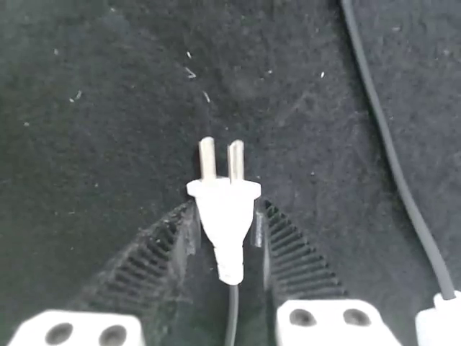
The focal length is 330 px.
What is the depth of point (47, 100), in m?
0.107
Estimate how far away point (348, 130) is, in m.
0.117
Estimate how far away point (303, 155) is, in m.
0.118
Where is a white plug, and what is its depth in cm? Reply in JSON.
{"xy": [222, 194], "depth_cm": 11.0}
